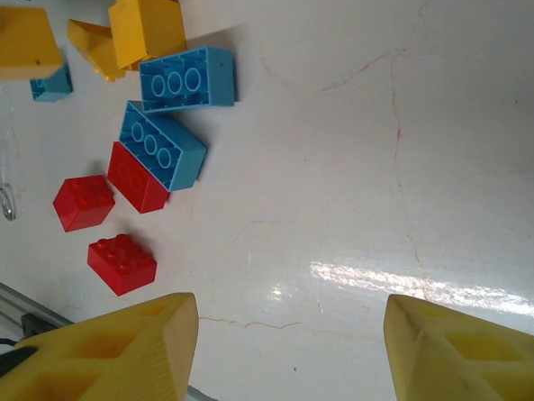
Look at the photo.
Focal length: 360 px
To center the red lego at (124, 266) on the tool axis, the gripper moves 12.5 cm to the left and 10.2 cm down.
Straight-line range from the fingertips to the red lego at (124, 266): 21.4 cm.
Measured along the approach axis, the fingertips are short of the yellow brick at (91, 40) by 19.0 cm.
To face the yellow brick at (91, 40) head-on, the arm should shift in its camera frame up.
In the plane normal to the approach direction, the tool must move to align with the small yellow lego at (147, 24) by 8.5 cm to the left and 6.3 cm up.
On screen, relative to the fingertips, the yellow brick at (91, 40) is higher.
